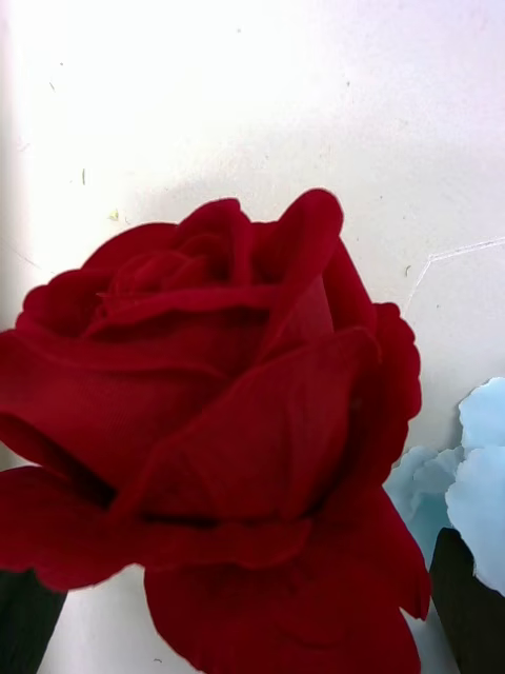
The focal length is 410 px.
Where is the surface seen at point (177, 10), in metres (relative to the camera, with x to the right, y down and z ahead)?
(-0.020, -0.088, 0.110)

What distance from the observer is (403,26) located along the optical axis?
0.110 meters

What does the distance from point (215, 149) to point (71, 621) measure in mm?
156

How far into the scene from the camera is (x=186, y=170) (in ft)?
0.378

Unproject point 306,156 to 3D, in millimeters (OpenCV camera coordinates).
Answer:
(16, -50, 114)

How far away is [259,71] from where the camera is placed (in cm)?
11.2

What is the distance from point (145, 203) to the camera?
0.117 meters

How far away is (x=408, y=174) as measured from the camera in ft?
0.376

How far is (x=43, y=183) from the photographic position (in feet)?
0.381

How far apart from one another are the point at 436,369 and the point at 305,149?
74 millimetres

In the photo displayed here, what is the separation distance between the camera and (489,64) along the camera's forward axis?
111mm

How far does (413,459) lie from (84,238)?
11.5 centimetres

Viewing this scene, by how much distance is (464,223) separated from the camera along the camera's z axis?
0.116 meters

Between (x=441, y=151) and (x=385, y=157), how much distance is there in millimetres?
16

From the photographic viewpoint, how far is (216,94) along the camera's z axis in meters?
0.112

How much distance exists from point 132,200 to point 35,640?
10.9cm

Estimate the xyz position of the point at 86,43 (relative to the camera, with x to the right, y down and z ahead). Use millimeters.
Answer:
(-45, -80, 111)

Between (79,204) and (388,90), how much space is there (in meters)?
0.092
